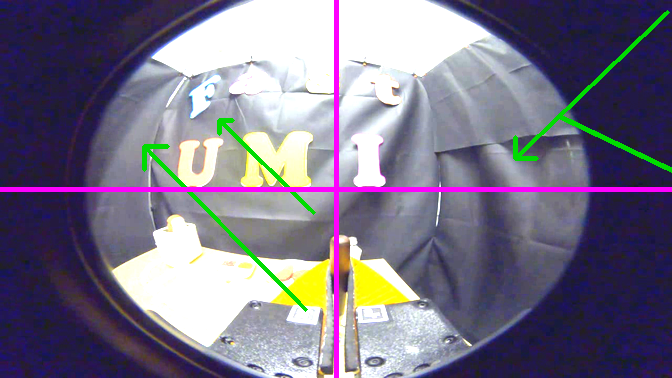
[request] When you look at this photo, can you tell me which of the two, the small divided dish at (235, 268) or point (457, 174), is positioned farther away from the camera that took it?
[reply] Point (457, 174), it's more distant.
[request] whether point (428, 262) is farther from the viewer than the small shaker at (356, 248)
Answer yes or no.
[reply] Yes.
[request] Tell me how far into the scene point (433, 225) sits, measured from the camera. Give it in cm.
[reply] Somewhere near 85.2 centimeters.
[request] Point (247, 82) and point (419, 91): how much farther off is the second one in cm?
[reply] Point (419, 91) sits 19.0 centimeters further back.
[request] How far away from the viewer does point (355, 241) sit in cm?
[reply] I'd estimate 49.5 centimeters.
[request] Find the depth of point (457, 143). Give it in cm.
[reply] It's roughly 69.3 centimeters from the lens.
